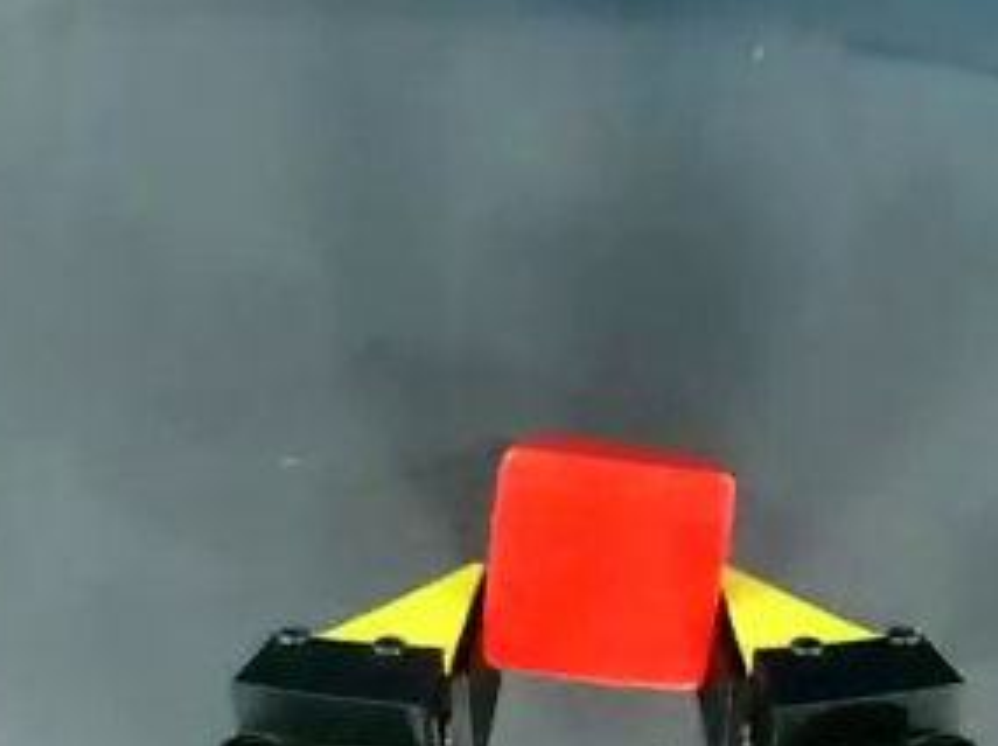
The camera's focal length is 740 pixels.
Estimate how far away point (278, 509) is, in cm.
11.6
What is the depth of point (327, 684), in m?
0.072
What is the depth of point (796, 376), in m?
0.120
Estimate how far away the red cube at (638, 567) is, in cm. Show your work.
Real size: about 2.9 cm
Endpoints: (491, 549), (721, 578)
Size in pixels = sqrt((721 - 491)^2 + (578 - 549)^2) = 232 px
Depth = focal length * real size / size in pixels = 740 * 2.9 / 232 = 9.2 cm
